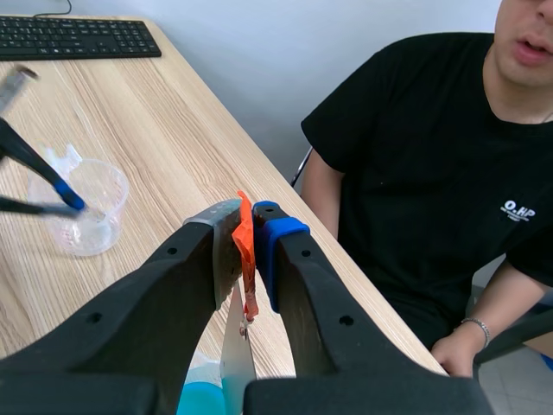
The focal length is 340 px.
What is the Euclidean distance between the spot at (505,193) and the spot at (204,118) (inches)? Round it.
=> Estimated: 21 in.
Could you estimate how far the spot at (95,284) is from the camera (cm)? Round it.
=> Looks like 39 cm.
